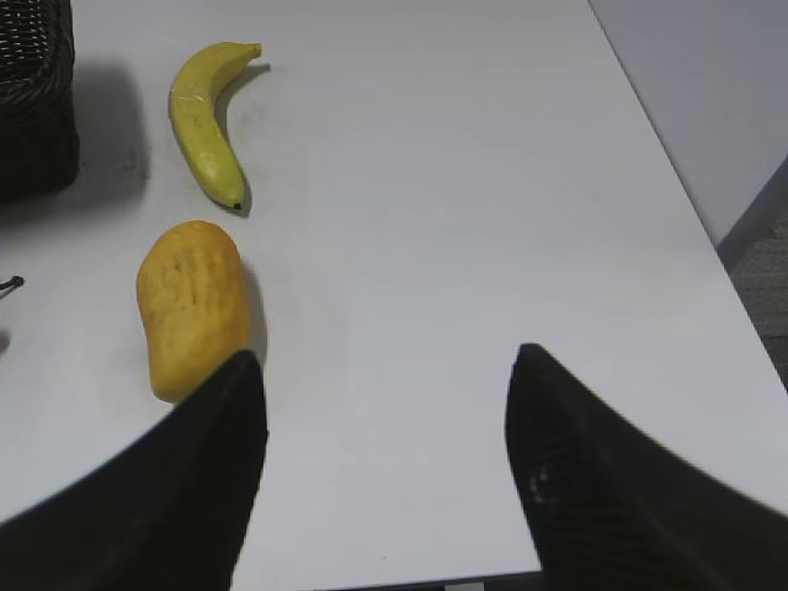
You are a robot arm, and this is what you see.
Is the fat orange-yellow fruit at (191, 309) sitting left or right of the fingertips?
Looks like left.
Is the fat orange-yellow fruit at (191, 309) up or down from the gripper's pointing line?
It's down.
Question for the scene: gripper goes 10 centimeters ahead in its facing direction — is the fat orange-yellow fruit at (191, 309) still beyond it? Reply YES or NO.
YES
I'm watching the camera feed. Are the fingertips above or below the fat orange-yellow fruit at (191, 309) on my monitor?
The fingertips appear below the fat orange-yellow fruit at (191, 309) in the photo.
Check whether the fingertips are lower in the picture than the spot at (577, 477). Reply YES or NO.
NO.
